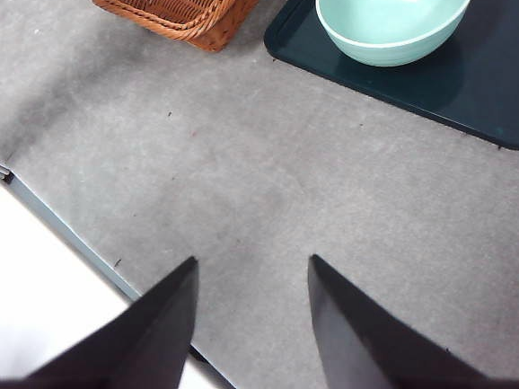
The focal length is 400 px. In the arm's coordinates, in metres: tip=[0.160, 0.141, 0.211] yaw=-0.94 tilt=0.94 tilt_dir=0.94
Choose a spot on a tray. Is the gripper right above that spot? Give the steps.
Tray: at (487, 92)
Spot straight below the gripper: (354, 342)
Offset right in the picture ≈ 0.122 m
Offset up in the picture ≈ 0.176 m
Picture right, in the arm's axes = (cos(yaw), sin(yaw)) = (cos(-0.94), sin(-0.94)) = (0.590, -0.808)
Picture up, in the arm's axes = (-sin(yaw), cos(yaw)) = (0.808, 0.590)
Move = offset right · picture right + offset up · picture up = 0.122 · (0.590, -0.808) + 0.176 · (0.808, 0.590) = (0.214, 0.005) m
Goal = tip + move = (0.160, 0.141) + (0.214, 0.005) = (0.374, 0.146) m
Distance to move = √(0.214² + 0.005²) = 0.214 m
Lined up (within 0.02 m)? 0.214 ≥ 0.02, so no
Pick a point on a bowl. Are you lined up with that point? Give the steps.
Bowl: at (396, 7)
Spot straight below the gripper: (354, 342)
Offset right in the picture ≈ 0.072 m
Offset up in the picture ≈ 0.280 m
Picture right, in the arm's axes = (cos(yaw), sin(yaw)) = (cos(-0.94), sin(-0.94)) = (0.590, -0.808)
Picture up, in the arm's axes = (-sin(yaw), cos(yaw)) = (0.808, 0.590)
Move = offset right · picture right + offset up · picture up = 0.072 · (0.590, -0.808) + 0.280 · (0.808, 0.590) = (0.269, 0.107) m
Goal = tip + move = (0.160, 0.141) + (0.269, 0.107) = (0.429, 0.248) m
Distance to move = √(0.269² + 0.107²) = 0.289 m
Lined up (within 0.02 m)? 0.289 ≥ 0.02, so no
